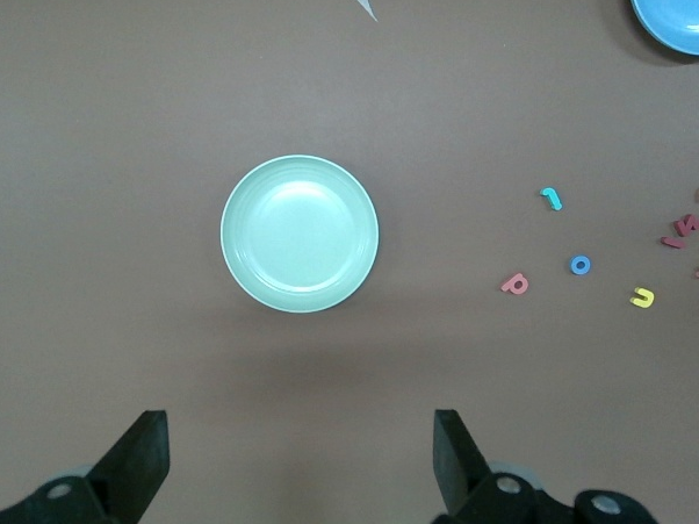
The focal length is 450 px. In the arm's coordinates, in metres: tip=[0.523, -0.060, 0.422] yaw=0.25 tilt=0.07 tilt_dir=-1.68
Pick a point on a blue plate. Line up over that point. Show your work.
Blue plate: pixel (300, 227)
Spot straight below the gripper: (331, 248)
Gap right in the image: about -0.039 m
Gap up in the image: about 0.028 m
Image right, in the arm's axes = (cos(yaw), sin(yaw)) = (cos(0.25), sin(0.25)) = (0.969, 0.247)
Image up, in the arm's axes = (-sin(yaw), cos(yaw)) = (-0.247, 0.969)
Move = gap right * image right + gap up * image up = -0.039 * (0.969, 0.247) + 0.028 * (-0.247, 0.969) = (-0.045, 0.017) m
Target = tip + move = (0.523, -0.060) + (-0.045, 0.017) = (0.478, -0.043) m
Distance to move = sqrt((-0.045)^2 + 0.017^2) = 0.048 m
Already lined up (within 0.02 m)? 0.048 >= 0.02, so no
